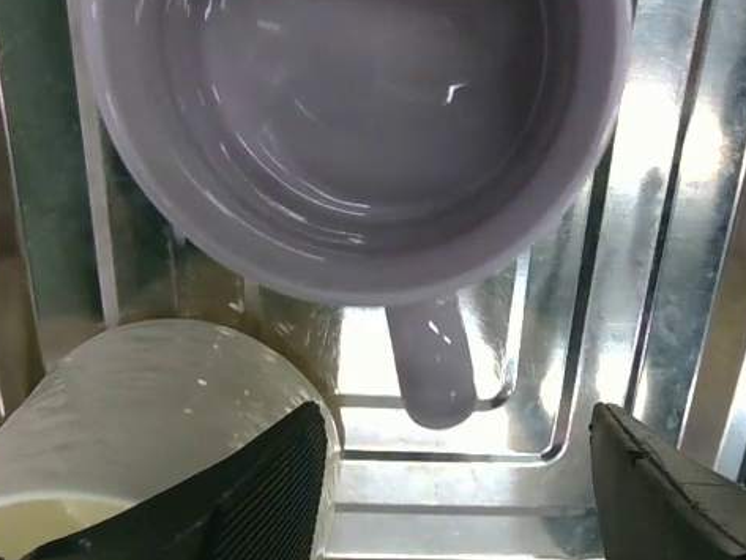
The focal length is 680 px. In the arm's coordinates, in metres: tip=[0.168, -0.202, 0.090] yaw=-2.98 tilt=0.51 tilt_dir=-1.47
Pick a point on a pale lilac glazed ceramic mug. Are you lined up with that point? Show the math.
Pale lilac glazed ceramic mug: pixel (360, 100)
Spot straight below the gripper: (449, 312)
Error right in the picture ≈ -0.026 m
Error up in the picture ≈ 0.065 m
Picture right, in the arm's axes = (cos(yaw), sin(yaw)) = (cos(-2.98), sin(-2.98)) = (-0.987, -0.161)
Picture up, in the arm's axes = (-sin(yaw), cos(yaw)) = (0.161, -0.987)
Move = error right * picture right + error up * picture up = -0.026 * (-0.987, -0.161) + 0.065 * (0.161, -0.987) = (0.036, -0.060) m
New position = tip + move = (0.168, -0.202) + (0.036, -0.060) = (0.204, -0.262) m
Distance to move = sqrt(0.036^2 + (-0.060)^2) = 0.070 m
Lined up (within 0.02 m)? 0.070 >= 0.02, so no
